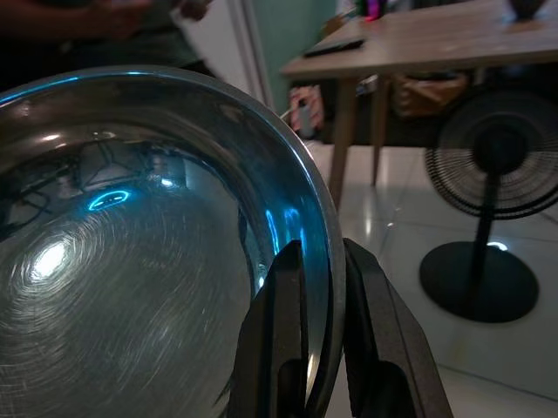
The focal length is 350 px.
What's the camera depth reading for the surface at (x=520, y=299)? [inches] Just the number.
37.6
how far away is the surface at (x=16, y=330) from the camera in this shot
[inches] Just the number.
4.9
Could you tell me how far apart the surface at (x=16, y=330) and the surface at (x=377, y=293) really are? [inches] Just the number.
4.9
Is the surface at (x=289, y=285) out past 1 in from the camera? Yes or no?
yes
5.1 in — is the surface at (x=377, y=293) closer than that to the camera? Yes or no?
yes
